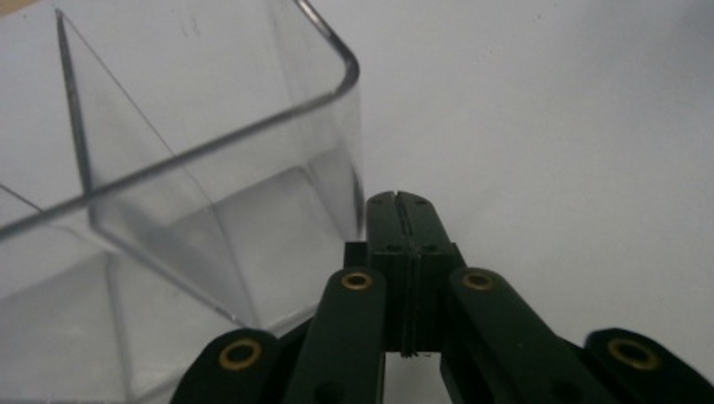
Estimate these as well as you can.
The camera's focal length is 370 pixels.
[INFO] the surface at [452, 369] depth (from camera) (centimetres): 7
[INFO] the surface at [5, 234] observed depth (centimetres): 14
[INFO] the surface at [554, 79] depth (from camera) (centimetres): 18
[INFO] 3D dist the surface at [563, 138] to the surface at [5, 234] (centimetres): 23
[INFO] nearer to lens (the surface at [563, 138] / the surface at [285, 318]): surface at [285, 318]
